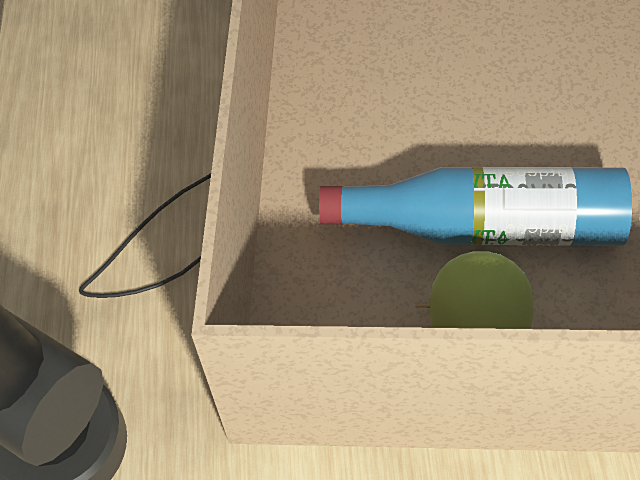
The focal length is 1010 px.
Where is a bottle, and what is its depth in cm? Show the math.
Position in the image: (494, 205)
Opposite edges: (319, 206), (631, 206)
Apparent span = 631 - 319 = 312 px
Actual span ~ 23.1 cm
Distance from the camera = focal length * actual span / apparent span = 1010 * 23.1 / 312 = 74.8 cm
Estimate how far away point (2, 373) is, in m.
0.562
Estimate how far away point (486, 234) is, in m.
0.757
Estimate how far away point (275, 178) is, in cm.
83.8
